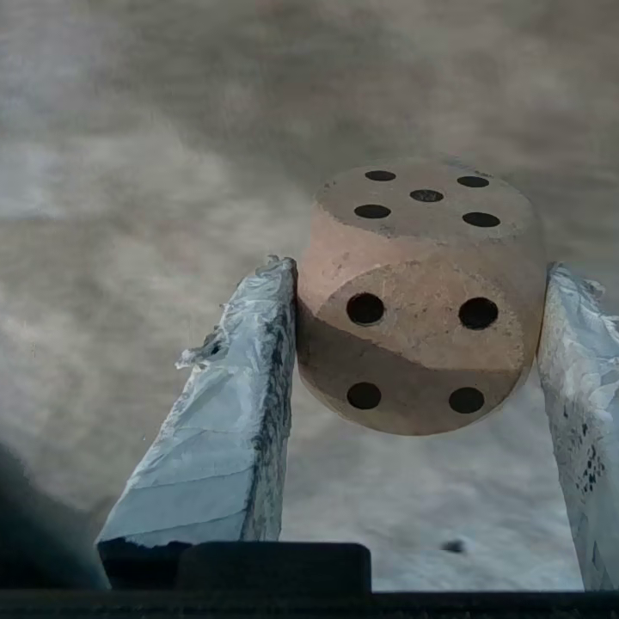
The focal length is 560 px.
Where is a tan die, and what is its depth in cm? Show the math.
Location: (421, 292)
Edge pixels: (298, 290), (541, 306)
Size in pixels = sqrt((541 - 298)^2 + (306 - 290)^2) = 244 px
Actual size ≈ 5.7 cm
Distance from the camera = focal length * actual size / size in pixels = 560 * 5.7 / 244 = 13.1 cm
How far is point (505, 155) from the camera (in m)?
0.206
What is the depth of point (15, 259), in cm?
31.1
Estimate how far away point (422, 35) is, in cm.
19.4
